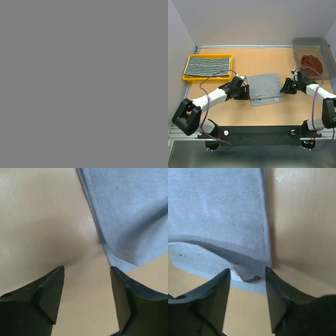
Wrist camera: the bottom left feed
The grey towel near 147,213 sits 11 cm from the gripper's fingertips.
